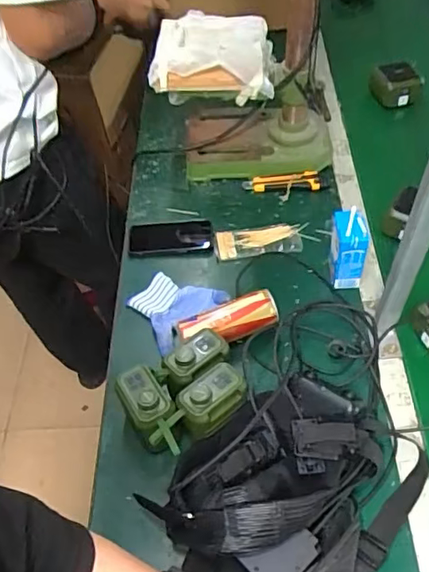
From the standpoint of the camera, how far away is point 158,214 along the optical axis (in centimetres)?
99.0

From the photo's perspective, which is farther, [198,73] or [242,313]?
[198,73]

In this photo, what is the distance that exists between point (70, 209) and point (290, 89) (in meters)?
0.448

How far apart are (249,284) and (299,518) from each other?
1.365 feet

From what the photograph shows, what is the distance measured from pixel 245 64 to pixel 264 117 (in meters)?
0.177

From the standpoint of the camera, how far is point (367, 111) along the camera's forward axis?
47.59 inches

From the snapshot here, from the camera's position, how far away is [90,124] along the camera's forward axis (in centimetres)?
117.1

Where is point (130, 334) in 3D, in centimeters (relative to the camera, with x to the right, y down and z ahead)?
(-14.0, 8.4, 86.5)

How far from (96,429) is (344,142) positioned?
109.0cm

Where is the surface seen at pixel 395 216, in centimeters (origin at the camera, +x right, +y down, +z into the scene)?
(29.6, -11.0, 86.0)

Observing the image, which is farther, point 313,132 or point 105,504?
point 313,132

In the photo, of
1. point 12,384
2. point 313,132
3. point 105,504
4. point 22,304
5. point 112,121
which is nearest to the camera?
point 105,504

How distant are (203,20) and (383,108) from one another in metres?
0.445

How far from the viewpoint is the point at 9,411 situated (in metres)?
1.749

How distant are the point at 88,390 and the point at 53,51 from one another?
1031 millimetres

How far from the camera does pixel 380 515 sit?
1.950 ft

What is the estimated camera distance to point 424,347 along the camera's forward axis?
755mm

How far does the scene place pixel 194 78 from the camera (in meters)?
0.903

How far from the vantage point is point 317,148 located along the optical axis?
1026 mm

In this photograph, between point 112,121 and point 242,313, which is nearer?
point 242,313

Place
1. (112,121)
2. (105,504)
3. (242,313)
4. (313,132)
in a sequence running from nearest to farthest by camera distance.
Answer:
1. (105,504)
2. (242,313)
3. (313,132)
4. (112,121)

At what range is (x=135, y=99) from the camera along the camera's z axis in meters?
1.285

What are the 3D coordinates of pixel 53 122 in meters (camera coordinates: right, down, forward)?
(-0.265, -0.264, 0.900)
